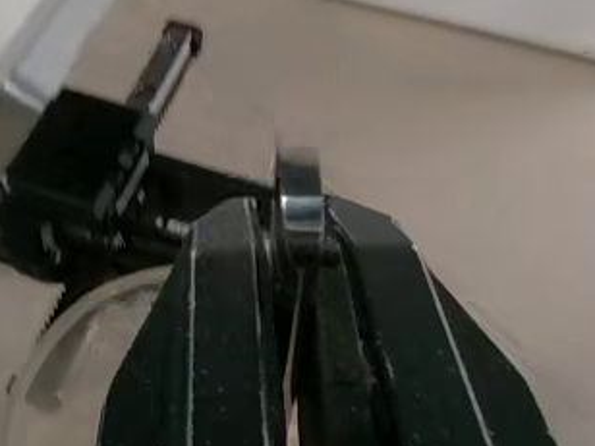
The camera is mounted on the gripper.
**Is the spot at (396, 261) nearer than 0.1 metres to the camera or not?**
Yes.

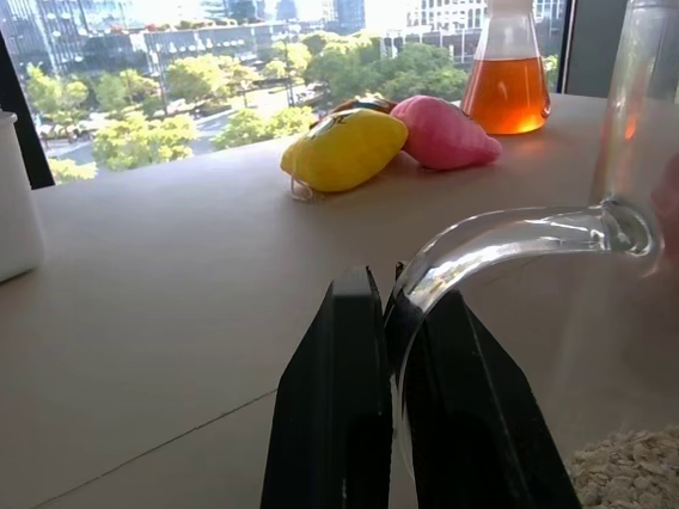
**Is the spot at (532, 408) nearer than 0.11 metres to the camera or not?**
Yes.

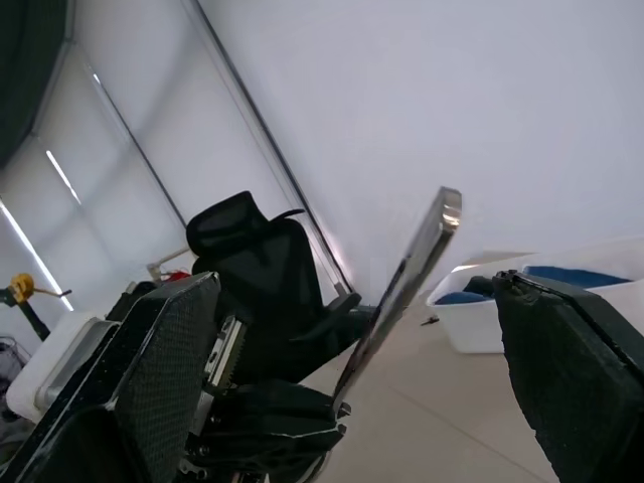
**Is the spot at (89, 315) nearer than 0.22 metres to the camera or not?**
Yes.

